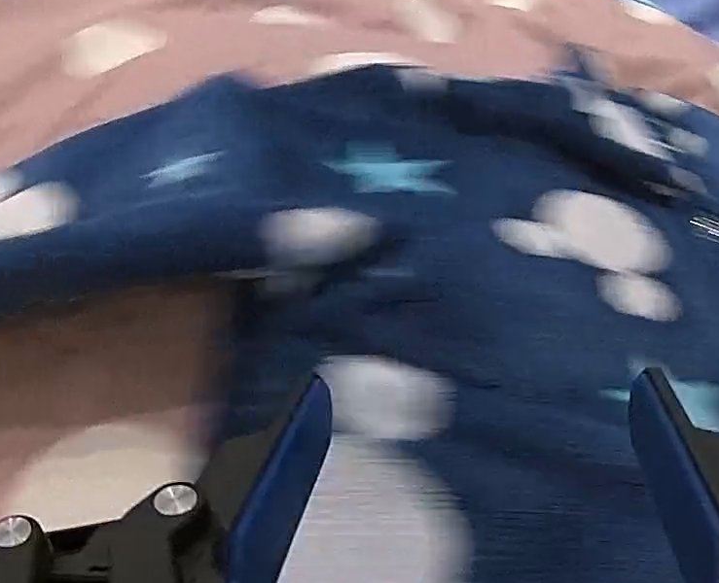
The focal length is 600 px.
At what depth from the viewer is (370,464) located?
17.9 cm

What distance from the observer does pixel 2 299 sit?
0.189 meters

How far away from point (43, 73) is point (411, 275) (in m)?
0.314

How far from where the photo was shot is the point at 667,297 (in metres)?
0.269

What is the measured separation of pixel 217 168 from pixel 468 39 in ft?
1.663

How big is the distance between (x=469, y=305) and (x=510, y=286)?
0.028 metres

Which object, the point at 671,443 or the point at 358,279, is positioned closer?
the point at 671,443

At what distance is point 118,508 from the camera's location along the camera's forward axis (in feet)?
0.574

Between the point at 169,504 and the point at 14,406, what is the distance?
150mm

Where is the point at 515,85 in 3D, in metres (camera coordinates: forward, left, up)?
(0.348, -0.094, 0.127)

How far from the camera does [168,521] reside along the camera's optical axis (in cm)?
7.6

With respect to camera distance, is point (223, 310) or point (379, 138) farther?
point (379, 138)

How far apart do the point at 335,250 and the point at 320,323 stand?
0.027 m

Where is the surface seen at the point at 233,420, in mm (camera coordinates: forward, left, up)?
(190, 42, -42)

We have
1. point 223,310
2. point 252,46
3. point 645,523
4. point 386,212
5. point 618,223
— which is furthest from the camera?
point 252,46

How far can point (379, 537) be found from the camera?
0.166m

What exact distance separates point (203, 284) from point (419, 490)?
106 mm

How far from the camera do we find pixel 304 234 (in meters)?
0.211

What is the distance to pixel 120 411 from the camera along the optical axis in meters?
0.197

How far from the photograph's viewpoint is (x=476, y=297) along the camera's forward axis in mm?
238

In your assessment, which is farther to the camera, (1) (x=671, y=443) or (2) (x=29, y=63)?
(2) (x=29, y=63)

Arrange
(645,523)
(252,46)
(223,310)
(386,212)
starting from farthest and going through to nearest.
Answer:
(252,46), (386,212), (223,310), (645,523)

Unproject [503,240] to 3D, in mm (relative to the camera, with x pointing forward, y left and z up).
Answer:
(273, -67, 24)
